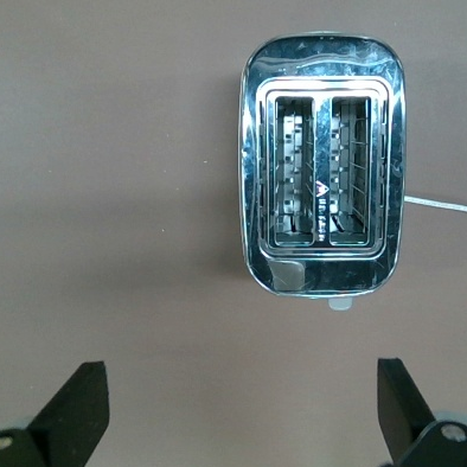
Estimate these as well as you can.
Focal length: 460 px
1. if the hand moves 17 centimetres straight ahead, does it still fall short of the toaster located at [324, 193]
Yes.
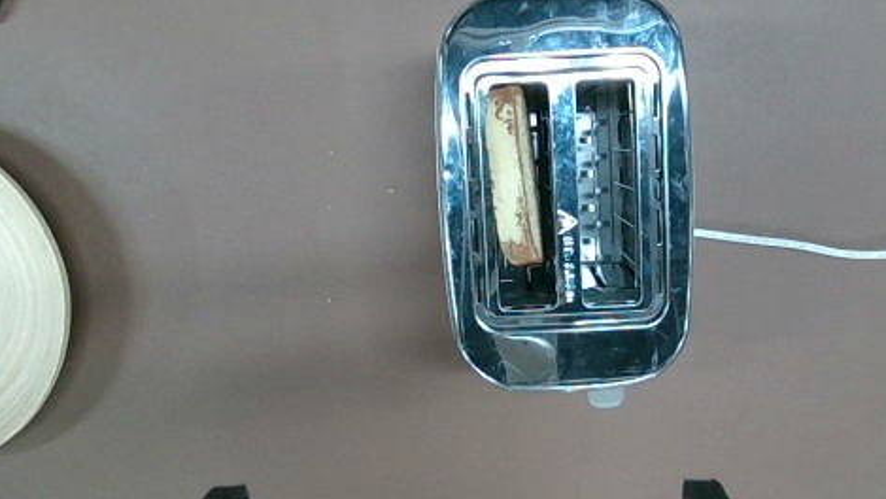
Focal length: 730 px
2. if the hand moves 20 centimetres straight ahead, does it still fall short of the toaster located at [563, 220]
Yes.
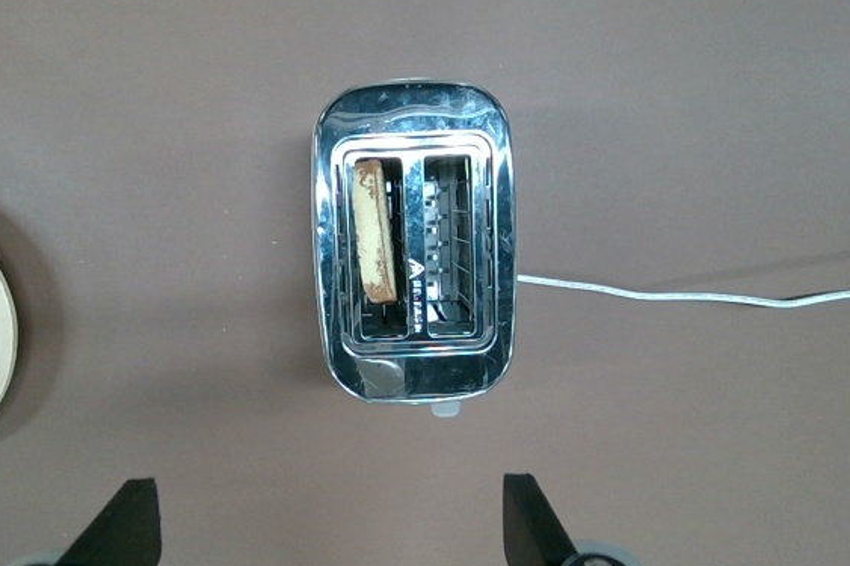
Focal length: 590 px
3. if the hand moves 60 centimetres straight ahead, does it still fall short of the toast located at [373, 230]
No.
